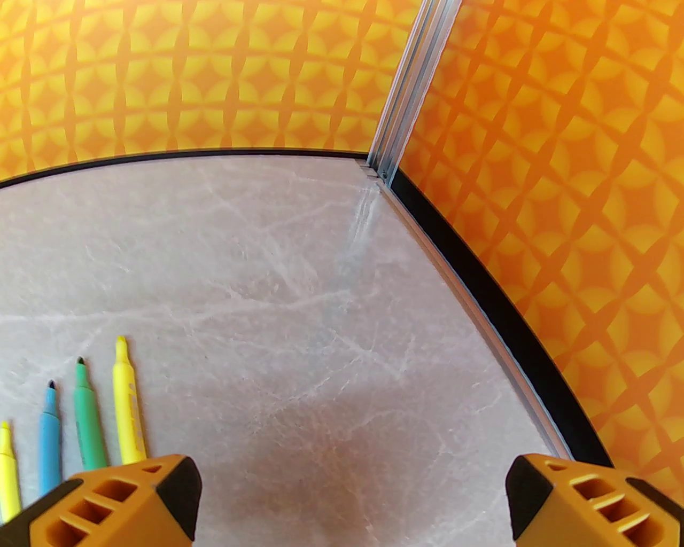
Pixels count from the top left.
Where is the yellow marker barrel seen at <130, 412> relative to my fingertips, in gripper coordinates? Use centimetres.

left by 12.1 cm / down by 4.9 cm / forward by 5.8 cm

